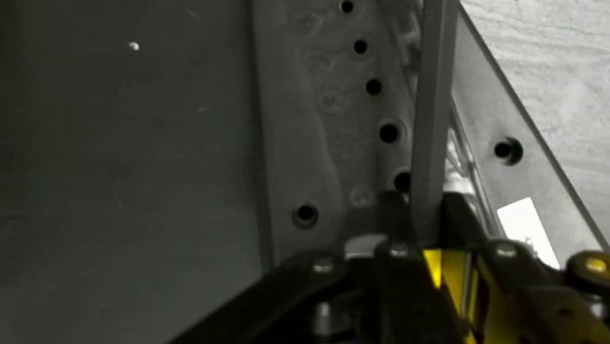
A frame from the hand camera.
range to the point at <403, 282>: 0.11 meters
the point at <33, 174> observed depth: 0.23 meters
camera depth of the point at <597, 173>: 0.22 meters
